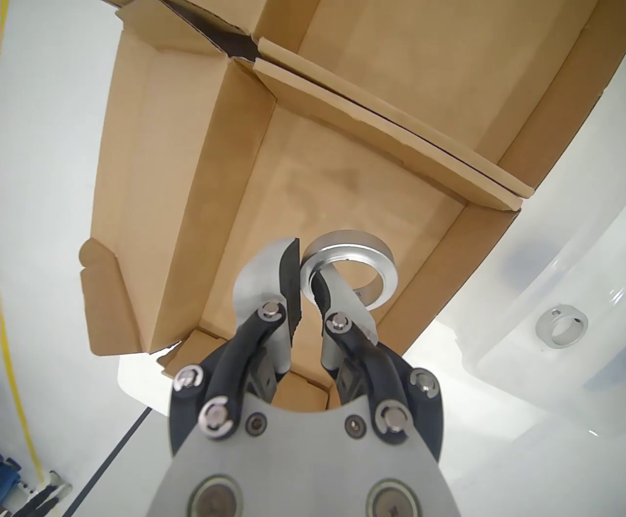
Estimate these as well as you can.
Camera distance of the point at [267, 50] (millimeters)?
I'd estimate 143 mm.
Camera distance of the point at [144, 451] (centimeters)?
53 cm.
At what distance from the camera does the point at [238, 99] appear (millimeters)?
That's 175 mm.
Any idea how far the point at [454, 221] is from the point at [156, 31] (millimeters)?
I'd say 320 mm.
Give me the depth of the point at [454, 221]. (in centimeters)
22 cm or so.
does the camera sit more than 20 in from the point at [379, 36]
no
